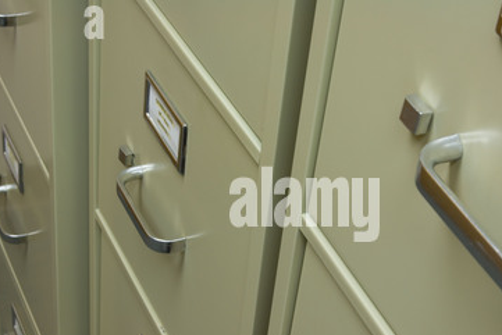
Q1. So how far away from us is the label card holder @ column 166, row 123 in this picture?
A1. 95.7 cm

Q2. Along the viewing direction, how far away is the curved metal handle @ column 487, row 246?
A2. 64.2 cm

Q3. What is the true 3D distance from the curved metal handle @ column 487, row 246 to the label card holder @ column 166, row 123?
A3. 38.3 cm

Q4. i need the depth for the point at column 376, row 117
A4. 73.0 cm

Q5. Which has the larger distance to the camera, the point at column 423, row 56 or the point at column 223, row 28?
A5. The point at column 223, row 28

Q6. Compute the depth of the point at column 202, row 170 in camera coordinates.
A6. 91.9 cm

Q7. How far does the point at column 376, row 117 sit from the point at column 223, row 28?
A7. 17.0 cm

